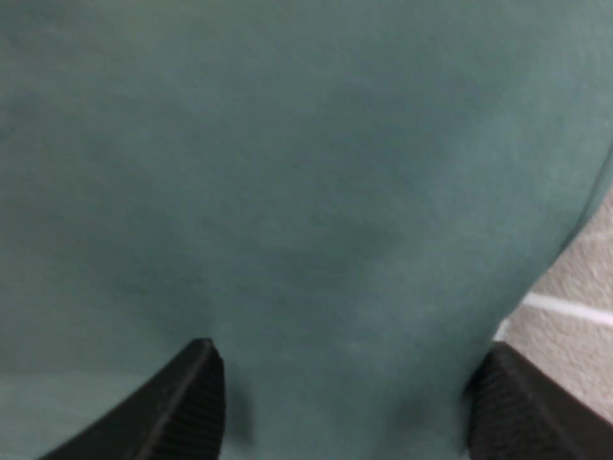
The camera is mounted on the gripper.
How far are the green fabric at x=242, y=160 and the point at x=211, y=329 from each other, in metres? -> The estimated distance from the point at x=211, y=329 to the green fabric at x=242, y=160 is 0.039 metres.
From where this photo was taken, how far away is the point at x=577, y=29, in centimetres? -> The point at x=577, y=29 appears at a camera distance of 9.3 centimetres.
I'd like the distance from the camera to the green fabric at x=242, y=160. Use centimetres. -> Along the camera's viewing axis, the green fabric at x=242, y=160 is 11.0 centimetres out.
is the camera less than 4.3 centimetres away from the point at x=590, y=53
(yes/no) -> No
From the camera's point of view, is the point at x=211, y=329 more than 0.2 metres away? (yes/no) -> No
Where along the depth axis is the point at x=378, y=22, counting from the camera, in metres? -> The point at x=378, y=22 is at a depth of 0.096 metres.
